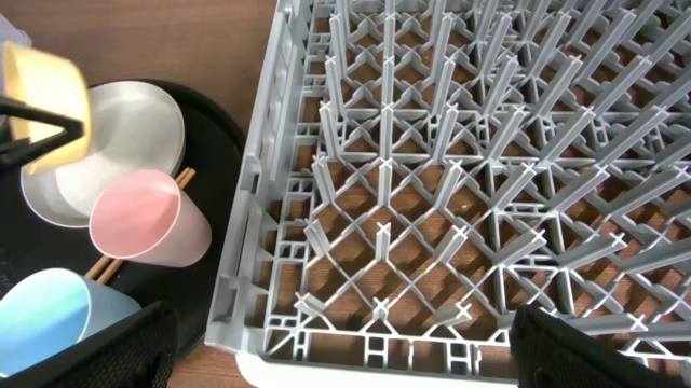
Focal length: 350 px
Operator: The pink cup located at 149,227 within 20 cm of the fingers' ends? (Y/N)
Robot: N.
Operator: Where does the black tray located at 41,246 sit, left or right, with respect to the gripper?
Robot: The black tray located at 41,246? left.
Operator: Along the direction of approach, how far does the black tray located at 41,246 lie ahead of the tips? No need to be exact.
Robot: The black tray located at 41,246: 9 in.
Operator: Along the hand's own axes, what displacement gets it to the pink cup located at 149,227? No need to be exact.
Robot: It's 7 in left, 4 in down and 8 in forward.
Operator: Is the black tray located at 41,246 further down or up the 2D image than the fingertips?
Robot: The black tray located at 41,246 is further up in the 2D image.
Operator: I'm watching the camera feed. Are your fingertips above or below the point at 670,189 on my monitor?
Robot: In the image, the fingertips are below the point at 670,189.
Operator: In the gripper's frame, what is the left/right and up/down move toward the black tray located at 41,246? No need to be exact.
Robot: You'd move 13 in left and 5 in down.
